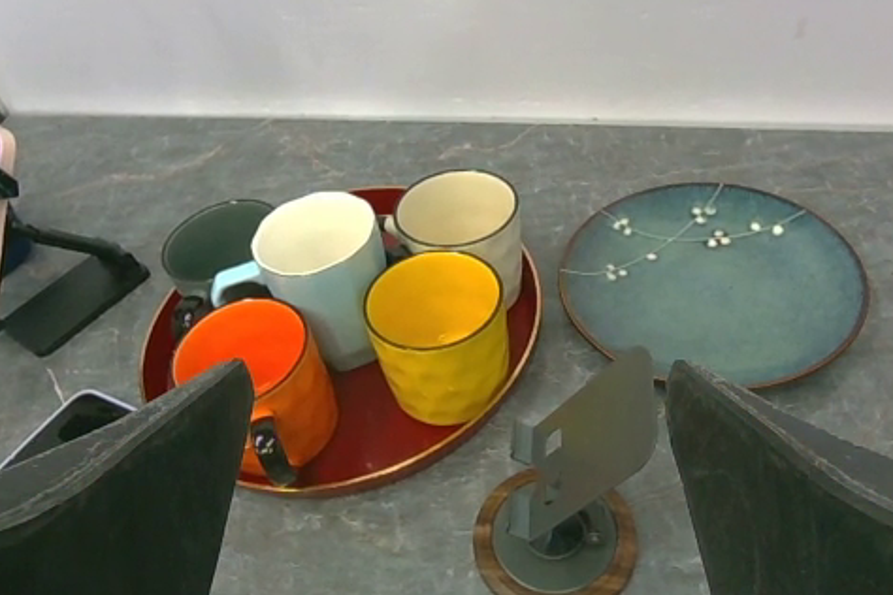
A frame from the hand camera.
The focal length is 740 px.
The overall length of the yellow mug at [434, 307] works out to 113 mm.
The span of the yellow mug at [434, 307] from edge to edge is 80 mm.
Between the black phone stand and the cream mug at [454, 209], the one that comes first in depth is the cream mug.
